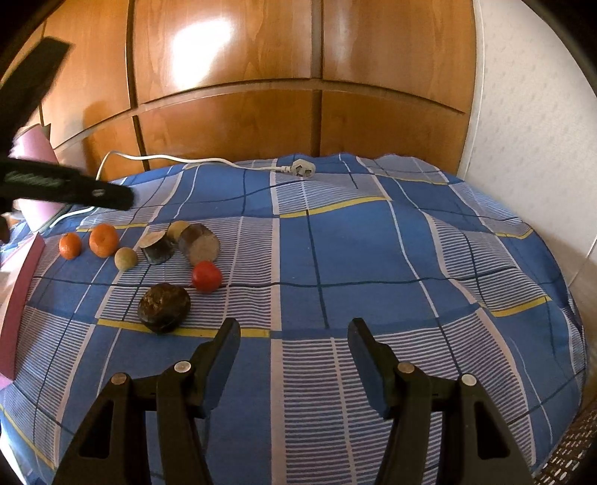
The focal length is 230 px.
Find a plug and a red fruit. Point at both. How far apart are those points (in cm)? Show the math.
Plug: at (301, 167), depth ~ 33.4 cm
Red fruit: at (206, 278), depth ~ 17.3 cm
Offset in the image plane ~ 17.7 cm
Depth offset = 33.4 - 17.3 = 16.1 cm
Straight-line distance = sqrt(offset in the image plane**2 + depth offset**2) = sqrt(17.7**2 + 16.1**2) = 23.9 cm
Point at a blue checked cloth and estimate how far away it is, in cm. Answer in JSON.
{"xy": [390, 241], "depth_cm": 22.8}
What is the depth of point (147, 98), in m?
0.316
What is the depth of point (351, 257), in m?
0.216
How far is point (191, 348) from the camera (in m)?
0.142
